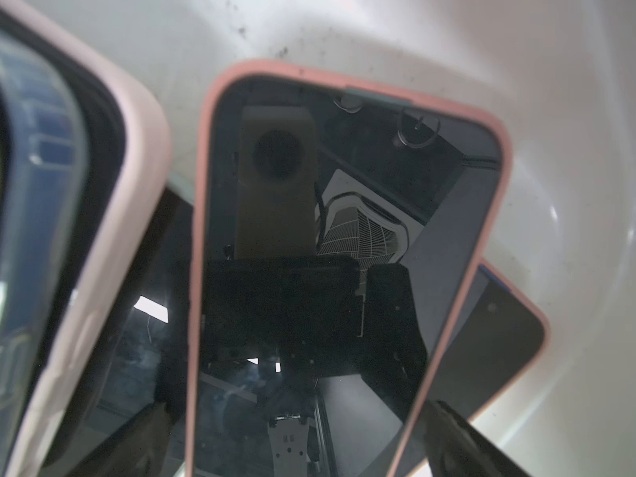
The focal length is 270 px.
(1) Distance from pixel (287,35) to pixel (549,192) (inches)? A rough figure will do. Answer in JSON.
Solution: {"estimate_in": 4}
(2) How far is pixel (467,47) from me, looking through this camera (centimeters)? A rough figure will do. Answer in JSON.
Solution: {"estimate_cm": 8}
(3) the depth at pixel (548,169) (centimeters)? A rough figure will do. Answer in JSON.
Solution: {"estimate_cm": 9}
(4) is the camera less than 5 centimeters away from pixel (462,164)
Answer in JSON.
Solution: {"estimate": false}
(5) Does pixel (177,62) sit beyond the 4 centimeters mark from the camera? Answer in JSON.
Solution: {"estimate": true}
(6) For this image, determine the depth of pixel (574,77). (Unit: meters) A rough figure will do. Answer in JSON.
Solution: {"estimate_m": 0.08}
